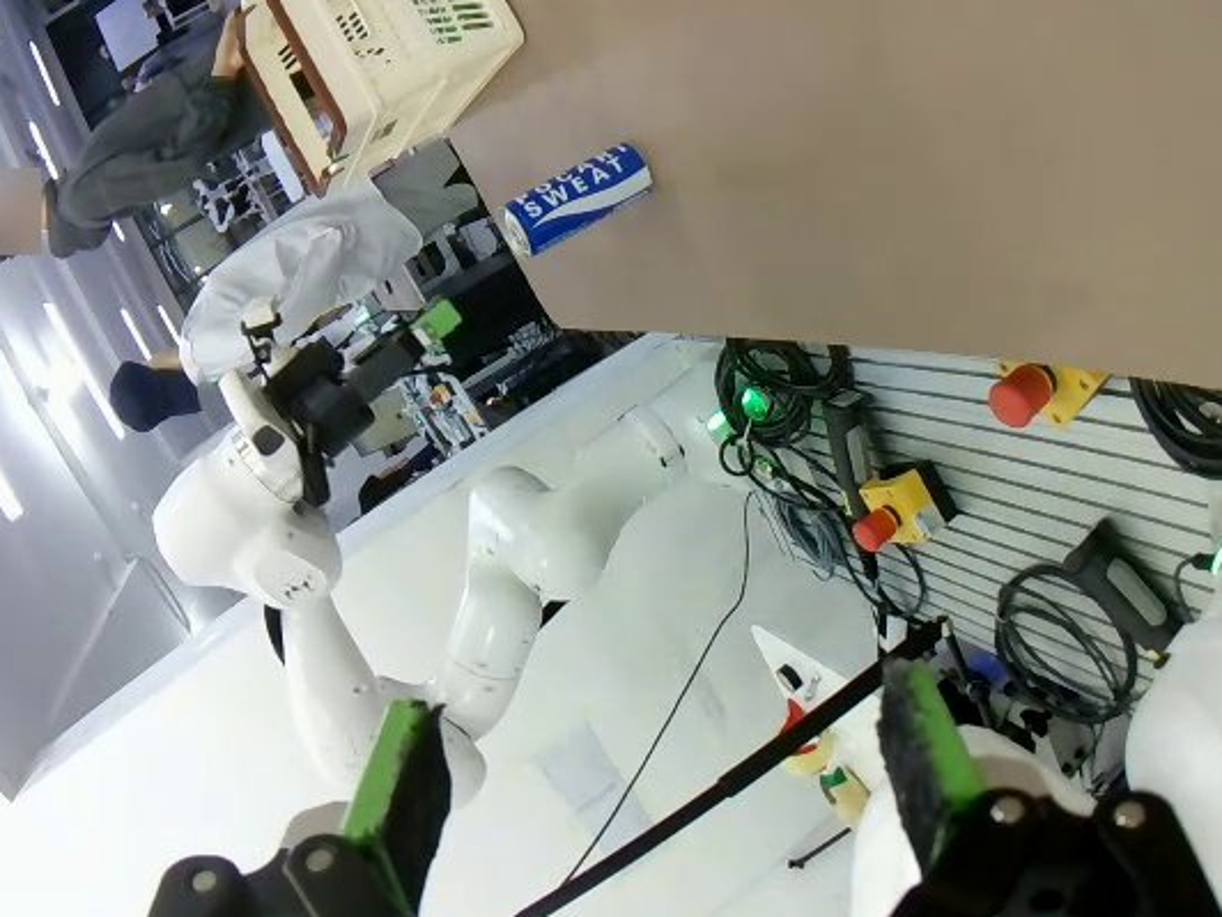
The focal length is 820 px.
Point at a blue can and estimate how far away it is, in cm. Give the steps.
Position in the image: (579, 194)
Opposite edges: (510, 235), (645, 162)
Size in the image = sqrt((645 - 510)^2 + (235 - 162)^2) = 153 px
True size: about 13.6 cm
Distance from the camera = focal length * true size / size in the image = 820 * 13.6 / 153 = 72.9 cm
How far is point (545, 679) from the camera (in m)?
2.106
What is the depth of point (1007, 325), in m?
0.458
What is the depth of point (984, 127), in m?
0.382
